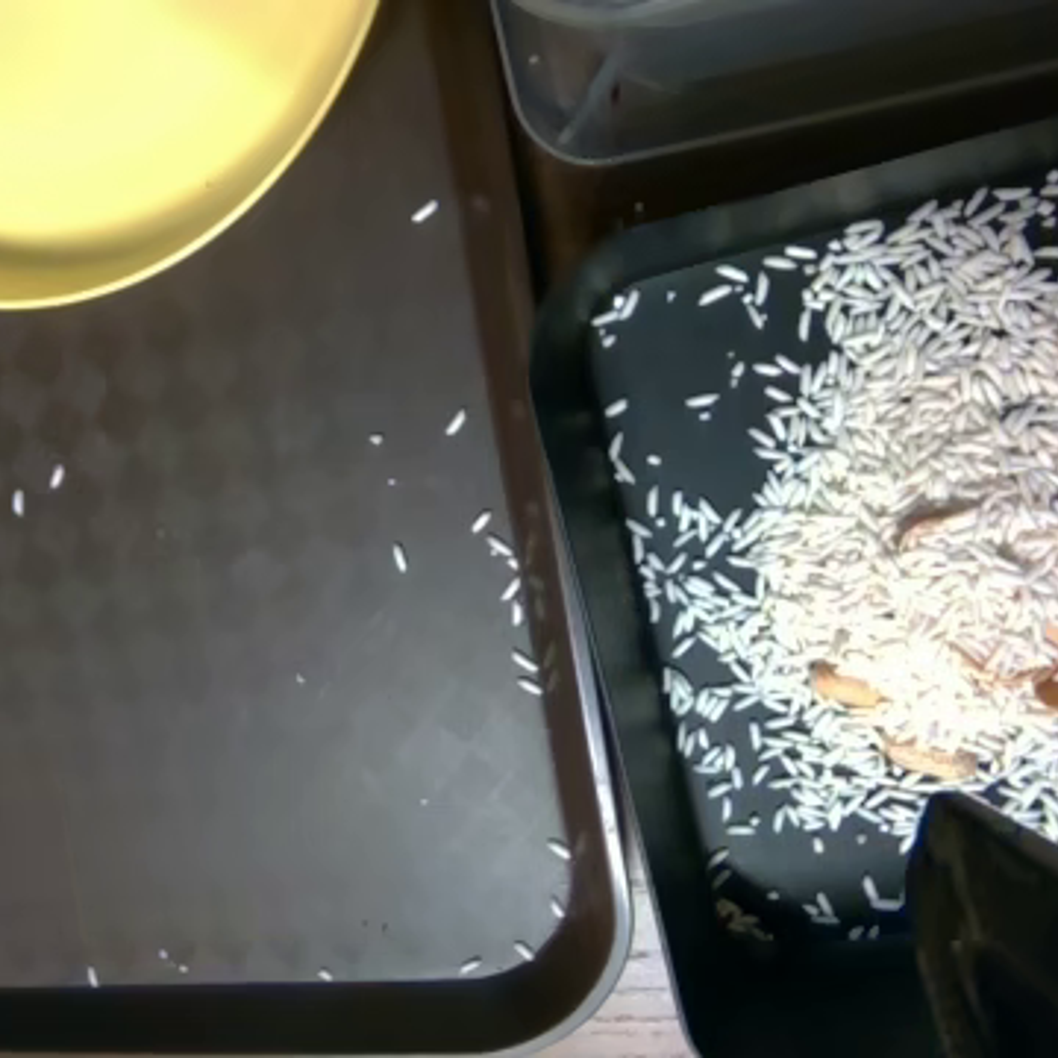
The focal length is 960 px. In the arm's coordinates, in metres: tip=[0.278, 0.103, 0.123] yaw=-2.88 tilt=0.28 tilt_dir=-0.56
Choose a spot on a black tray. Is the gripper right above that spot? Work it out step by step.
Black tray: pixel (803, 994)
Where the gripper would land: (540, 552)
Error right in the image ~ 0.068 m
Error up in the image ~ -0.106 m
Image right, in the arm's axes = (cos(yaw), sin(yaw)) = (cos(-2.88), sin(-2.88)) = (-0.966, -0.259)
Image up, in the arm's axes = (-sin(yaw), cos(yaw)) = (0.259, -0.966)
Move = error right * image right + error up * image up = 0.068 * (-0.966, -0.259) + (-0.106) * (0.259, -0.966) = (-0.093, 0.085) m
New position = tip + move = (0.278, 0.103) + (-0.093, 0.085) = (0.185, 0.188) m
Length of the move = sqrt((-0.093)**2 + 0.085**2) = 0.126 m
Lined up (within 0.02 m)? 0.126 >= 0.02, so no
